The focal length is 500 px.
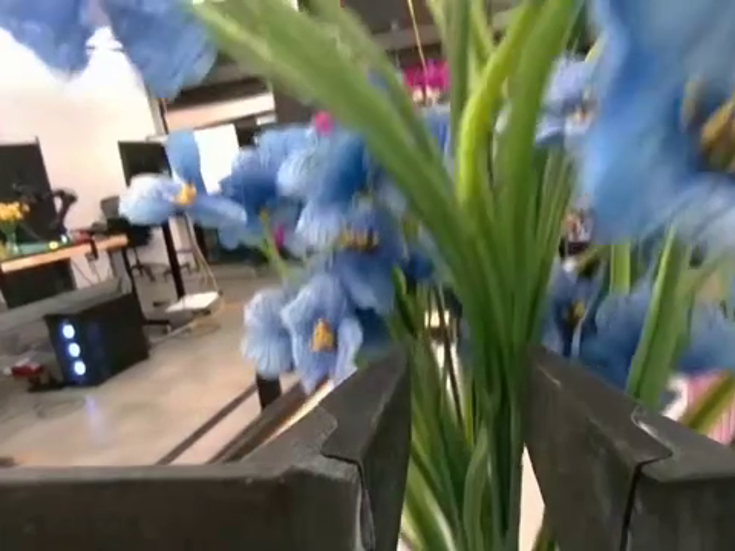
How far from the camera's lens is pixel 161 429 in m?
2.578

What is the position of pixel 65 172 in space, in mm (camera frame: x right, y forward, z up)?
(-2355, 4131, 810)

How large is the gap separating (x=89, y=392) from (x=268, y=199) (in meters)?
3.572

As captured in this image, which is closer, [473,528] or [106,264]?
[473,528]

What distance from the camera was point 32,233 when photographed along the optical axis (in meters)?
3.483

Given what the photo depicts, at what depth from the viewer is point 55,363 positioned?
11.187 ft

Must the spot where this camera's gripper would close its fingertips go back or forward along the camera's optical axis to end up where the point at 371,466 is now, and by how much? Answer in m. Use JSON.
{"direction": "back", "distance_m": 0.044}

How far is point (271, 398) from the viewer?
684 millimetres

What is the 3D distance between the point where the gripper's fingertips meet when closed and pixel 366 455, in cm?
5.1

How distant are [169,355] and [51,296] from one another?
2.681ft

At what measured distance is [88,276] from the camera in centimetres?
368.9

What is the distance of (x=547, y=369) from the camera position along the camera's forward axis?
0.086 m

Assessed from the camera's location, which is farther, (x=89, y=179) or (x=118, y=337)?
(x=89, y=179)

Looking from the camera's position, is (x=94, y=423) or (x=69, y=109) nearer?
(x=94, y=423)

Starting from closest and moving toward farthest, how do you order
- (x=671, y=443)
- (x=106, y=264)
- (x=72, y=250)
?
(x=671, y=443)
(x=72, y=250)
(x=106, y=264)

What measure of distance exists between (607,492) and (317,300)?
85 millimetres

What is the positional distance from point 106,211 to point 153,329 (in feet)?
3.785

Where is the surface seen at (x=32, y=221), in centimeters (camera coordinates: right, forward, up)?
(-220.0, 350.3, 35.9)

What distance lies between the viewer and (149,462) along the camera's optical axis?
228.1cm

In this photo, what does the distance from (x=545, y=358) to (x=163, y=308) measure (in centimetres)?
446.2

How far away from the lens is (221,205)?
5.60 inches

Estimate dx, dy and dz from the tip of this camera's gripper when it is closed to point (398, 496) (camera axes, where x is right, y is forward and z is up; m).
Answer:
(-0.016, -0.022, -0.018)

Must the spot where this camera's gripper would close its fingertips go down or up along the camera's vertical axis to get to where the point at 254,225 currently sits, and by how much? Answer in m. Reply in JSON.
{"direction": "up", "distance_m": 0.035}

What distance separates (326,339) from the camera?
0.130 metres

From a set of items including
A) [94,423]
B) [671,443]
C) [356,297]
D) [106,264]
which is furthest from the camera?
[106,264]

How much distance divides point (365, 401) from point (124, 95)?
512.8 cm

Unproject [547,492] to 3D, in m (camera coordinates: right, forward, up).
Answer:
(0.032, 0.084, -0.038)
